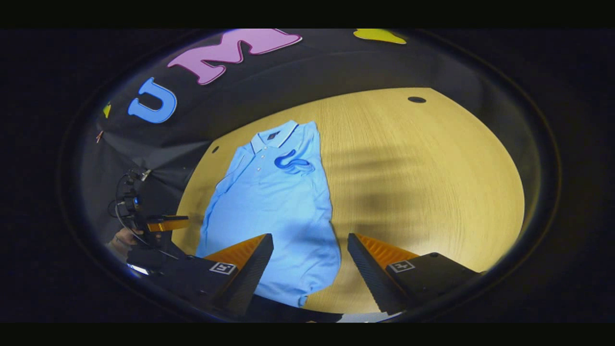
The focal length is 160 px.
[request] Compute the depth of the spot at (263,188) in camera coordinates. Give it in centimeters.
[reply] 35.4 centimeters
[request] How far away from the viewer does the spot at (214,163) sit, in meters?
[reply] 0.596 meters
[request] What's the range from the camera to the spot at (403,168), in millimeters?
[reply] 244 millimeters
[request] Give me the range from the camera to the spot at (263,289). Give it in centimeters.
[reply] 20.5 centimeters
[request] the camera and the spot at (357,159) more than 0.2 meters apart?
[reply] Yes
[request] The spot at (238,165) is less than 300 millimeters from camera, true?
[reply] No
